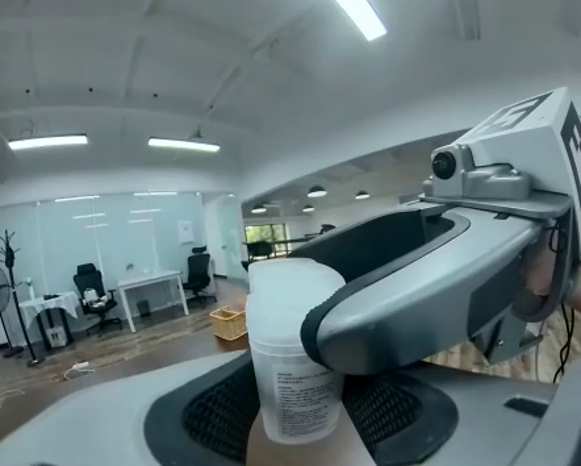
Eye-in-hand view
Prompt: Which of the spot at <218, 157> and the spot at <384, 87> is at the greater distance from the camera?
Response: the spot at <218, 157>

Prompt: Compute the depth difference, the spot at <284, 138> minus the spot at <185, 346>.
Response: about 3.16 m

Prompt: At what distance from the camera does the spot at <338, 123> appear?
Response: about 2.94 m

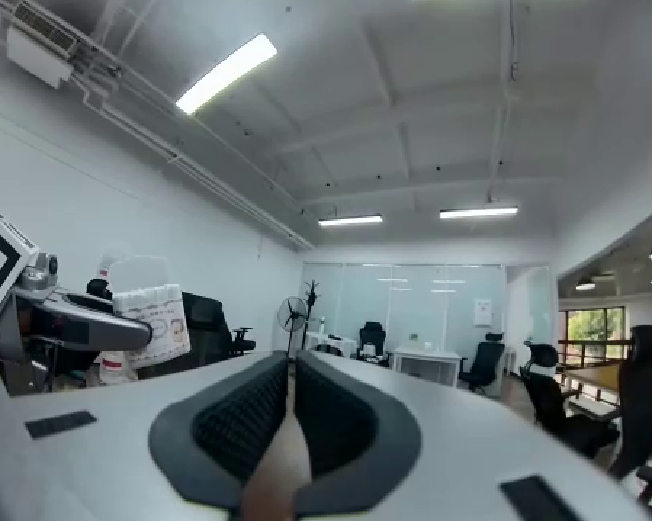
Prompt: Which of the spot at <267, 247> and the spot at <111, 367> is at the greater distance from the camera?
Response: the spot at <267, 247>

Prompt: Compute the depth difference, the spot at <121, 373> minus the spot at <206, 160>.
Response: about -1.44 m

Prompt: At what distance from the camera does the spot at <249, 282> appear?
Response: about 4.06 m

